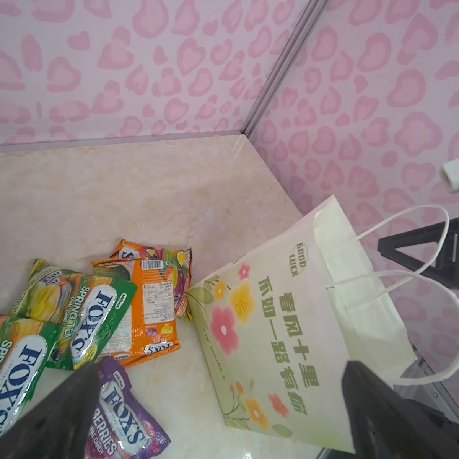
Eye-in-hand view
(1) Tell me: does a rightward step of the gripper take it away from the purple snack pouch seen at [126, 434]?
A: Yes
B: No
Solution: A
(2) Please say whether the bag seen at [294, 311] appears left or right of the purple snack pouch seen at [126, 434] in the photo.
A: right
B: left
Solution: A
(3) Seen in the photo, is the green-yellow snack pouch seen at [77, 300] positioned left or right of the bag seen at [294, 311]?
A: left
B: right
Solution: A
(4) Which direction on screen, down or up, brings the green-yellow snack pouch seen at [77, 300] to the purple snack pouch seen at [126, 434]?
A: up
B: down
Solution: B
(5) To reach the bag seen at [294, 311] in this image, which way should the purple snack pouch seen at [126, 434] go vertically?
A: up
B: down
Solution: A
